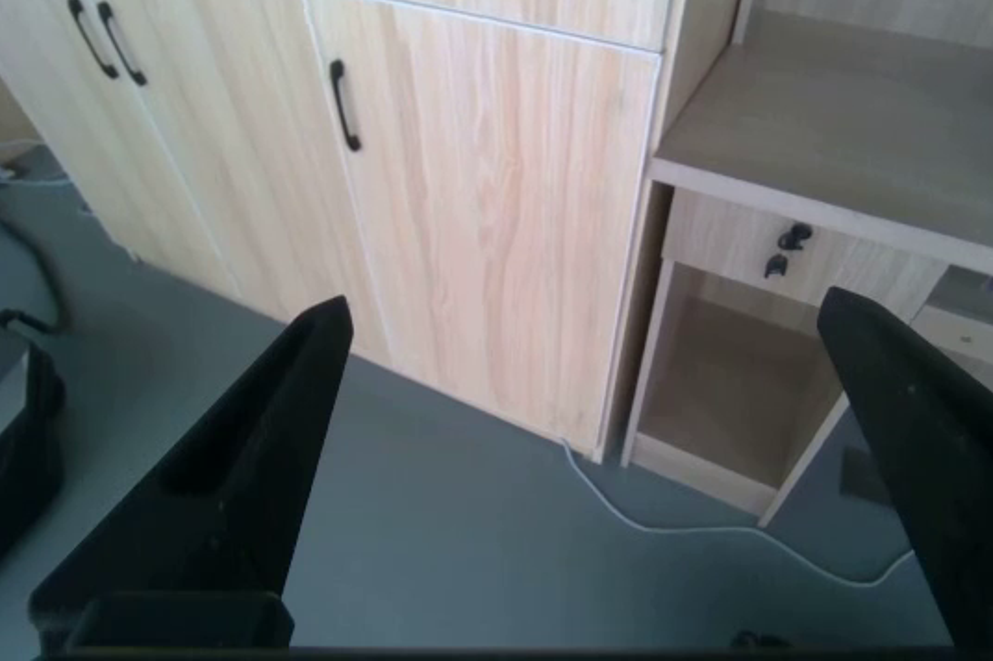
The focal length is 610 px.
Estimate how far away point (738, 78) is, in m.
0.774
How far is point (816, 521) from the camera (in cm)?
110.1
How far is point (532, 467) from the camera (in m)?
1.167
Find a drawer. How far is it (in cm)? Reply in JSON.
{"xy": [725, 234], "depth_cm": 70.1}
